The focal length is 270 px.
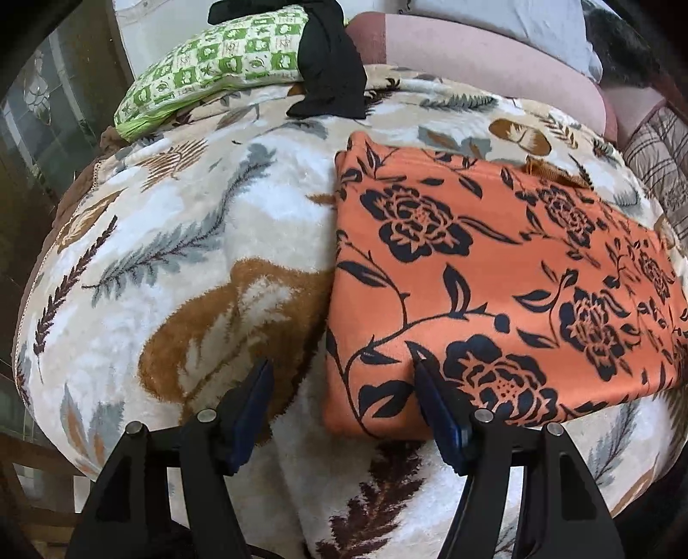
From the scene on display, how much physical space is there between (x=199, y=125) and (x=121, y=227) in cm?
24.9

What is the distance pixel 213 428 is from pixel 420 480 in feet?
0.34

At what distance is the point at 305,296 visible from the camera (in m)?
0.16

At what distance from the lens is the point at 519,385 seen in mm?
107

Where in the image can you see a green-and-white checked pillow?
[214, 72]

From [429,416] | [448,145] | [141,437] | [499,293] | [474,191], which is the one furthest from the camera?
[448,145]

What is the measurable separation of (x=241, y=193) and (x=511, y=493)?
27.5 centimetres

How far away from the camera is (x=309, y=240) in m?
0.19

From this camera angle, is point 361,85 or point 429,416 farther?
point 361,85

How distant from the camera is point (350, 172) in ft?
0.62

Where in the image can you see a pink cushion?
[473, 51]

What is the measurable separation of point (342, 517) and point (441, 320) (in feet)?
0.38

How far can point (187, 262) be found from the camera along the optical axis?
0.18 metres

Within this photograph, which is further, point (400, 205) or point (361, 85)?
point (361, 85)

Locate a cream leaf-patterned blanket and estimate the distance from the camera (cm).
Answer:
[171,240], 20.0 cm

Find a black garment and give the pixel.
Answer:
(331, 64)

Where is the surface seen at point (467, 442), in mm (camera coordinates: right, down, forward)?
(38, 44, 65)

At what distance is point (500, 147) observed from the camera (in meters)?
0.28

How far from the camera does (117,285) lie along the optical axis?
0.581ft

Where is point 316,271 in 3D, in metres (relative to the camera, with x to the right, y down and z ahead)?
(-0.018, -0.017, 0.174)

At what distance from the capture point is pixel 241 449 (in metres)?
0.07
